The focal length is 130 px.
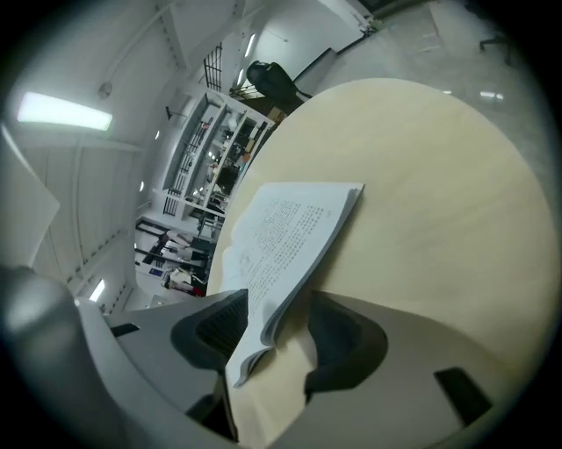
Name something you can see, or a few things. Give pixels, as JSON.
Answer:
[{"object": "pages", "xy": [290, 228]}]

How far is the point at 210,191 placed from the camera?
2186mm

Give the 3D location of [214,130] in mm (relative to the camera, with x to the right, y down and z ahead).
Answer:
(-1168, -1793, 2000)

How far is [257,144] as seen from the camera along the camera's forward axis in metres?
2.132

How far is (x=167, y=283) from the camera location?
3382 mm

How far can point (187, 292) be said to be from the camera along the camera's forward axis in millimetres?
3697

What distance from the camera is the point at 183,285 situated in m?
3.697

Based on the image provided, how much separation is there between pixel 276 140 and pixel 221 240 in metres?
0.601

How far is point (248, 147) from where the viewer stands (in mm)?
2158

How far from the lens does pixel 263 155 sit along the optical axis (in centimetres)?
49.5

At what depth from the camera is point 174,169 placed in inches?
81.11

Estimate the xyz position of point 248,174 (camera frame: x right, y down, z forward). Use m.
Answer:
(-0.145, -0.260, 0.626)
